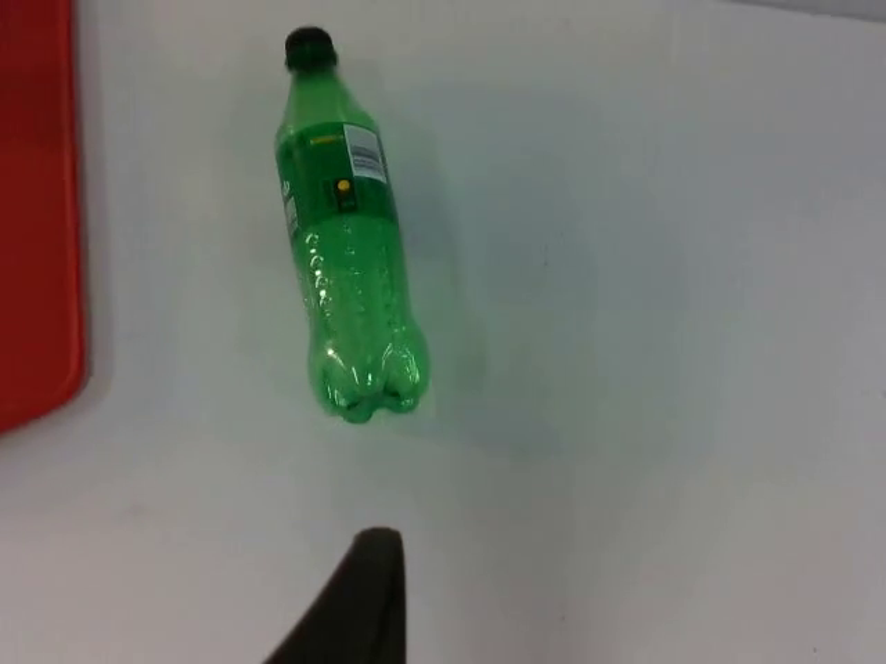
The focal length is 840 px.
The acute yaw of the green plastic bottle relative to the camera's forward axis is 13 degrees.
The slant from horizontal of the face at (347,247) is 13 degrees.
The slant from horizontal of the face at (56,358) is 8 degrees.
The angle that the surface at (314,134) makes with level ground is 12 degrees.
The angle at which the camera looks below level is 64 degrees.
